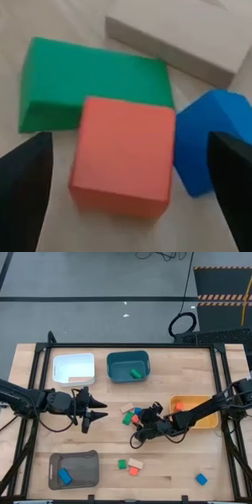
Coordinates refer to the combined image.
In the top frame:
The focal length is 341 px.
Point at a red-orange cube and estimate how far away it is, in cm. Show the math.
Pixel: (121, 153)
Opposite edges: (77, 151), (172, 166)
Size in the image = sqrt((172 - 77)^2 + (166 - 151)^2) = 96 px
True size ≈ 2.9 cm
Distance from the camera = focal length * true size / size in the image = 341 * 2.9 / 96 = 10.3 cm
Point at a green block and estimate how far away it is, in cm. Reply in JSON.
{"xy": [94, 85], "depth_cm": 13.1}
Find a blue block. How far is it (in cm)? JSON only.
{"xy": [197, 132], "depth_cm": 12.1}
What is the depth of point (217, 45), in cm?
14.0
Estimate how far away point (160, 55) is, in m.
0.150
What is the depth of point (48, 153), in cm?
9.6
